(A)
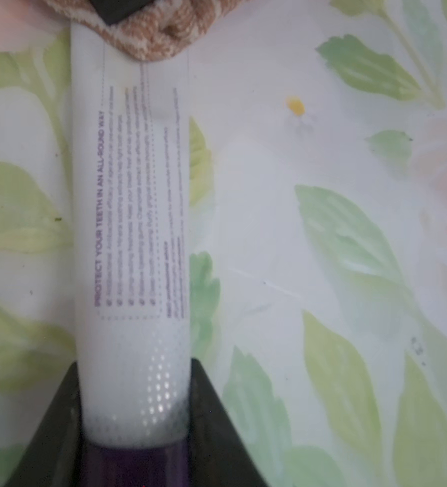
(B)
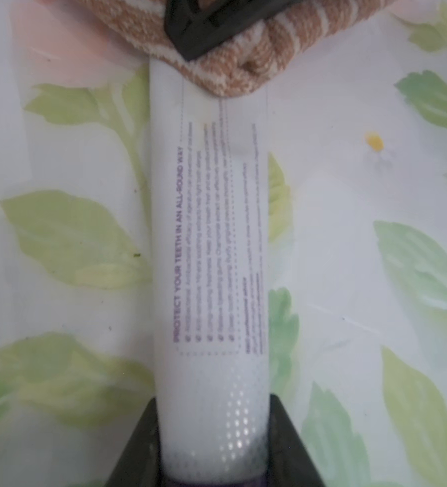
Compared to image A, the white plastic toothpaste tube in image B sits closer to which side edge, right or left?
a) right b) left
a)

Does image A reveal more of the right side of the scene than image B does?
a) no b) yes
b)

